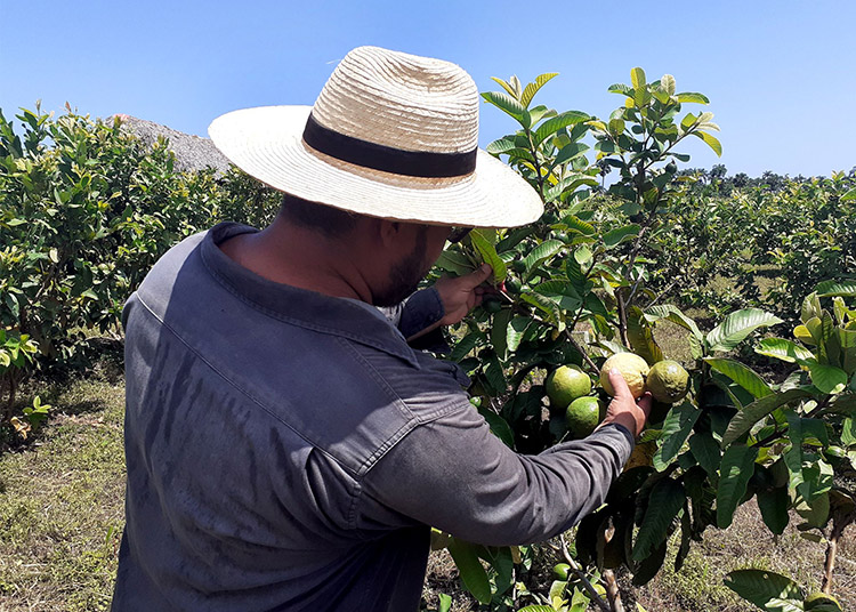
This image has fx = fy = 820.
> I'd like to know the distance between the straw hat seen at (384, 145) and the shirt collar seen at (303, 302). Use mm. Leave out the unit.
192
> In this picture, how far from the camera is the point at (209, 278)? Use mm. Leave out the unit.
905
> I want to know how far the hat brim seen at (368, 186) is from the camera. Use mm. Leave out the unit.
865
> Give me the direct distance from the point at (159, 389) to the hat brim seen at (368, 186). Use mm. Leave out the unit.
318
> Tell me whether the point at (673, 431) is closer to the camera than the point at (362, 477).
no
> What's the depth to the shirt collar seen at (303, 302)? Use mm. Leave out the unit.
833
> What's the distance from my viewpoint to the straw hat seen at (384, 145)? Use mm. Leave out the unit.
880
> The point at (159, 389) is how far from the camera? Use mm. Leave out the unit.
894
